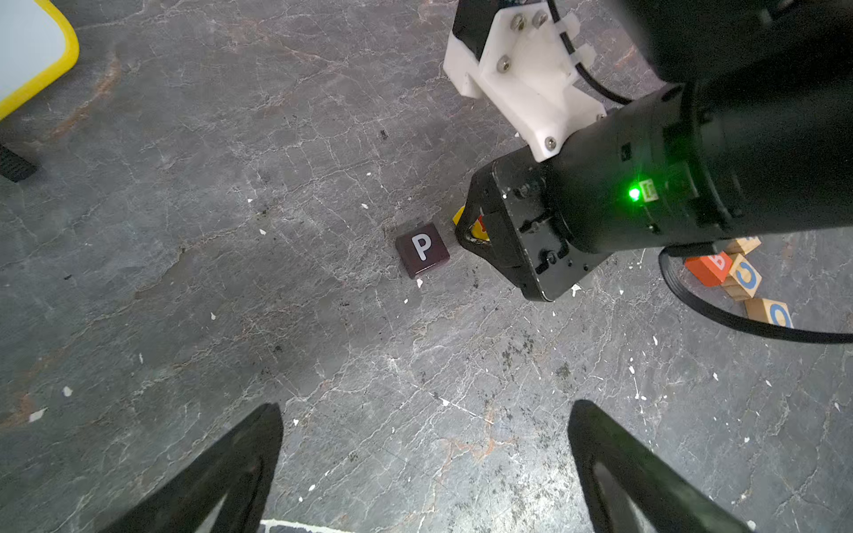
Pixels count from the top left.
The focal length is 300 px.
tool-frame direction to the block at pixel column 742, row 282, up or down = Down
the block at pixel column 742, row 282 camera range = 0.275m
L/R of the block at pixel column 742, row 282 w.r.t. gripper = Right
